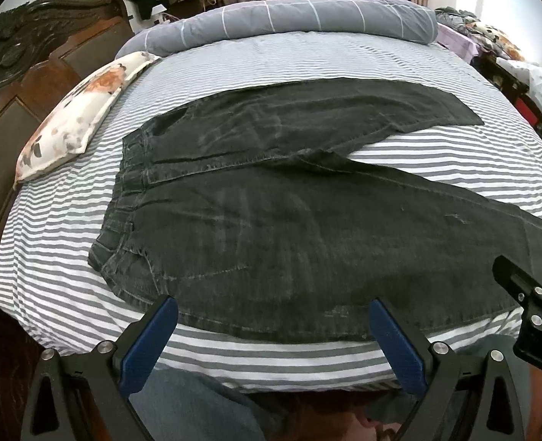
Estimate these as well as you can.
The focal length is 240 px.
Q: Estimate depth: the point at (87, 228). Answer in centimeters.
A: It's 31.3 cm away.
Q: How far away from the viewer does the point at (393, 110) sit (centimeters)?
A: That's 37.2 cm.
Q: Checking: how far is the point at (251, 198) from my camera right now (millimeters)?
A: Around 291 mm.
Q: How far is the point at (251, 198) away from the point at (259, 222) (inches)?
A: It's about 1.4 in.
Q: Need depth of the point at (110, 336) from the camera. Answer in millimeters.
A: Roughly 230 mm.
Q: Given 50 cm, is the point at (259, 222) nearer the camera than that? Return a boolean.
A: True
